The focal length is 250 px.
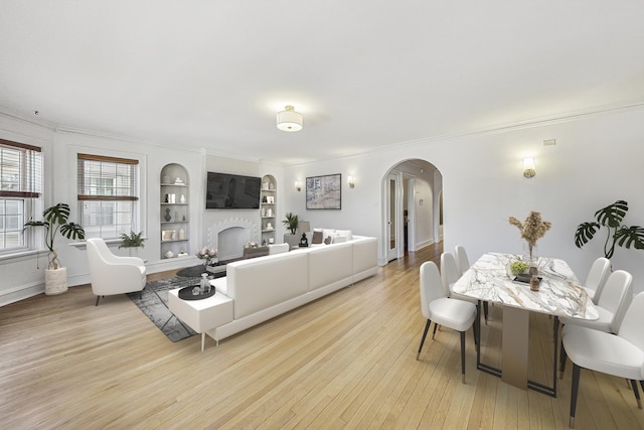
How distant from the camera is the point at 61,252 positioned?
4.34 m

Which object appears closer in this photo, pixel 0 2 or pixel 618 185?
pixel 0 2

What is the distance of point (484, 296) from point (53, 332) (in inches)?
172

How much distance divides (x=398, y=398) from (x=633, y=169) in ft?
14.4

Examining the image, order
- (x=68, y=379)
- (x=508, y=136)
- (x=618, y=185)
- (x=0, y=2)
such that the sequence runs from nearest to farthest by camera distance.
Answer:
(x=0, y=2)
(x=68, y=379)
(x=618, y=185)
(x=508, y=136)

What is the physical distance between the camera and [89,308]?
344 cm

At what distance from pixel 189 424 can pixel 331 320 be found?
1.75 metres

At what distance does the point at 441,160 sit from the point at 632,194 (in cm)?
253

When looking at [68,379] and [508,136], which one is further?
[508,136]

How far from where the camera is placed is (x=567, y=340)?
1790 mm

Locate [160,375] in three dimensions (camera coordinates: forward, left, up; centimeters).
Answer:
(209, 135, -134)

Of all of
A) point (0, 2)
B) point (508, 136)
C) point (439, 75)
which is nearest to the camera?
point (0, 2)

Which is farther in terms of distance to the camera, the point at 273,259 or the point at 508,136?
the point at 508,136

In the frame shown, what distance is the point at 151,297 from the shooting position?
12.7 feet

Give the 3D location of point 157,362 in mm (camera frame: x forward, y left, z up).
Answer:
(2271, 1497, -1337)

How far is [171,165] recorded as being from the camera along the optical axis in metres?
5.86

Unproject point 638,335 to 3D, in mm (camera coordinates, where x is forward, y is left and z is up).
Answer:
(1635, -2073, -791)

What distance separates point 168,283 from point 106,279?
42.0 inches

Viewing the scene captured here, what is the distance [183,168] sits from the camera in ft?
19.6

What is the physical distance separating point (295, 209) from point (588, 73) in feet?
21.0

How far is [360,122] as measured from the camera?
404 cm

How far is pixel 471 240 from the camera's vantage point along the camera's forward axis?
4.59m

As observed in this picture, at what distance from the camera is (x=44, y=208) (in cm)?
410
